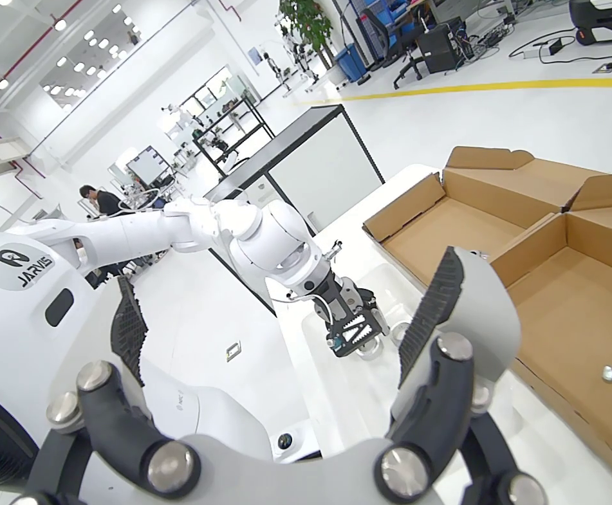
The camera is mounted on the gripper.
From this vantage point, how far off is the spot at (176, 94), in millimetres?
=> 5517mm
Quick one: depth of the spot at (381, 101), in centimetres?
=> 406.8cm
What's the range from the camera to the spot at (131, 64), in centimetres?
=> 522.6cm
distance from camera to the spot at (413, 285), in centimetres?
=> 61.8cm
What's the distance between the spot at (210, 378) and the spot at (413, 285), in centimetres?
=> 174.8cm
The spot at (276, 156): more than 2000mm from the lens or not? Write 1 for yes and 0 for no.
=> 0
